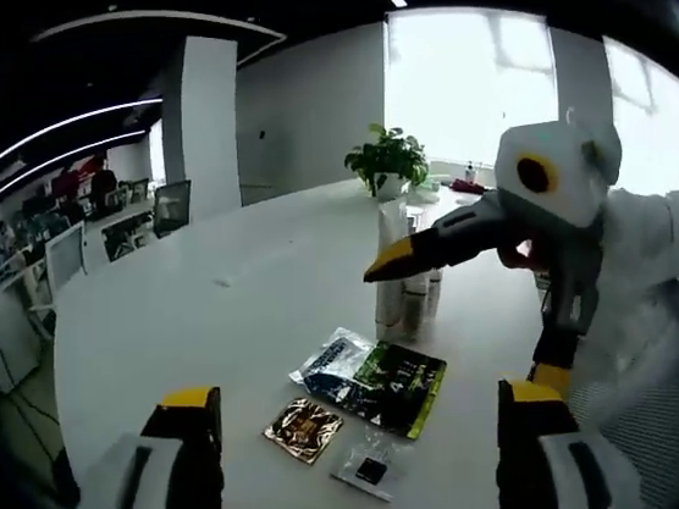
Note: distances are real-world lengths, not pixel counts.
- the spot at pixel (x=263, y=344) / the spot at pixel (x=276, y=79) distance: 3.66 metres
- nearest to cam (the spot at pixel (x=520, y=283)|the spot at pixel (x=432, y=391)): The spot at pixel (x=432, y=391)
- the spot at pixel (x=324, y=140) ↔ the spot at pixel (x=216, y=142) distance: 1.26 metres
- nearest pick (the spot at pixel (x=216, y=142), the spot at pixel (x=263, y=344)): The spot at pixel (x=263, y=344)
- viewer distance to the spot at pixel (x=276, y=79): 2.87 metres
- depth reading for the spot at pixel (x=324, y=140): 2.84 metres
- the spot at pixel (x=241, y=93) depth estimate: 3.24 metres
